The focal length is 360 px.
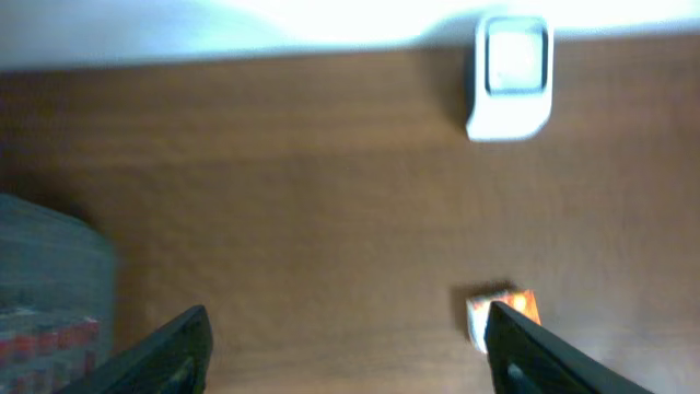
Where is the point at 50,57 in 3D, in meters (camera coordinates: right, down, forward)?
(-0.416, -0.194, 0.487)

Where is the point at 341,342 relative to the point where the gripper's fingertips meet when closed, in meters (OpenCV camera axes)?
(-0.010, 0.137, 0.323)

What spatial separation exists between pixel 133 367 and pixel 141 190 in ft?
1.508

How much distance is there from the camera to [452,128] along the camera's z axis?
47.3cm

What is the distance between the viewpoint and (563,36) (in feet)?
1.641

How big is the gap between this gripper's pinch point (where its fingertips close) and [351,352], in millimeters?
354

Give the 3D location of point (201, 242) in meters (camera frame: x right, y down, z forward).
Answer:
(-0.187, 0.056, 0.443)

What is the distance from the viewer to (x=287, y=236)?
1.459ft

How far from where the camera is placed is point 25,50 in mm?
472

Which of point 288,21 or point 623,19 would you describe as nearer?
point 288,21

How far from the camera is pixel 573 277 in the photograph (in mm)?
432

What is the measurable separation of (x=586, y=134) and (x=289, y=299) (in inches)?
17.45

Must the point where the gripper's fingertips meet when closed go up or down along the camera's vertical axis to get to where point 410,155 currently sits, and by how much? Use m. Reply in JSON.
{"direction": "up", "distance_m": 0.088}

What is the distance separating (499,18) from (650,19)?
0.266 meters

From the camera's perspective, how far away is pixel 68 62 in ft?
1.627

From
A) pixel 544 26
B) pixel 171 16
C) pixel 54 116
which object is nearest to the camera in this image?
pixel 544 26

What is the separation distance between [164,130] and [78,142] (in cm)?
11.7

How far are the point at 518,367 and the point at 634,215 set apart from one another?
49.1cm

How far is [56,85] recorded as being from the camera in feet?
1.605

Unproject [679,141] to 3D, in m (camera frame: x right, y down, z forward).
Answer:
(0.437, -0.074, 0.467)

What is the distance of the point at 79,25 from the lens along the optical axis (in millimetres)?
434

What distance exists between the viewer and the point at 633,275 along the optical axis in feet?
1.417

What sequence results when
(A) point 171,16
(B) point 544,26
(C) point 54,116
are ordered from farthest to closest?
1. (C) point 54,116
2. (A) point 171,16
3. (B) point 544,26

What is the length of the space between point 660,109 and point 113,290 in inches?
29.51

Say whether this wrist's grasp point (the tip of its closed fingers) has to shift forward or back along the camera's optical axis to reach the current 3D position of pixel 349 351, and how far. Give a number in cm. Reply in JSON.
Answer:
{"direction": "forward", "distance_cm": 32.1}

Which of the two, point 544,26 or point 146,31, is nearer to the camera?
point 544,26

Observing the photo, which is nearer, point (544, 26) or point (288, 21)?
point (544, 26)
